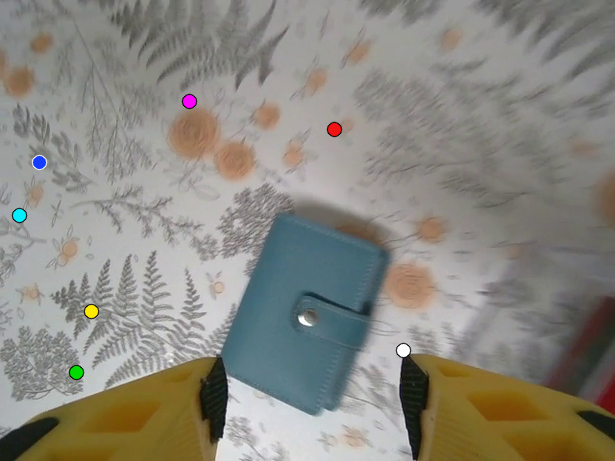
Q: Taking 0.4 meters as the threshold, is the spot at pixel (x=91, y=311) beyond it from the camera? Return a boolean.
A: False
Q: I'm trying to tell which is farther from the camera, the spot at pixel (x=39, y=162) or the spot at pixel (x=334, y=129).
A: The spot at pixel (x=39, y=162) lies farther out.
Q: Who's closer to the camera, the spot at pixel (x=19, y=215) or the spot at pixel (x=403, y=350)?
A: The spot at pixel (x=403, y=350) is closest.
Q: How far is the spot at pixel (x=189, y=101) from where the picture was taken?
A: About 0.284 meters from the camera.
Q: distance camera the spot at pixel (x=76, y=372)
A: The spot at pixel (x=76, y=372) sits about 0.266 meters away.
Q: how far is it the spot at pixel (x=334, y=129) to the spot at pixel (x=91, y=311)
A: It comes to 0.219 meters.
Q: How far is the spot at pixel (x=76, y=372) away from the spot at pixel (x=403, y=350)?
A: 0.229 meters
